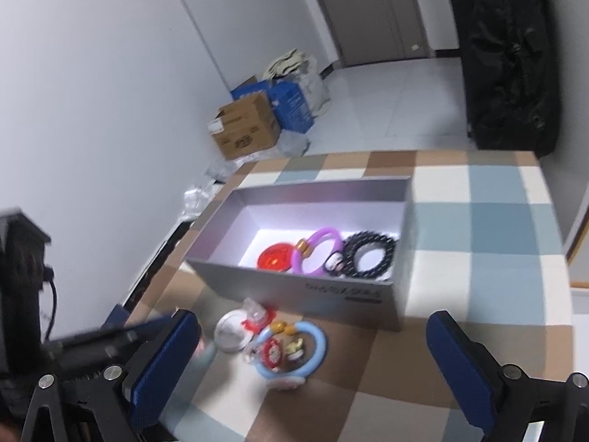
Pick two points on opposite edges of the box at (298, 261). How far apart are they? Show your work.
True size ≈ 11.2 cm
Opposite edges: (292, 311), (308, 182)
Apparent size = √((308 − 292)² + (311 − 182)²) = 130 px
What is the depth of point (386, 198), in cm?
22.1
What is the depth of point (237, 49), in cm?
127.6
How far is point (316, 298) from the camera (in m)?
0.183
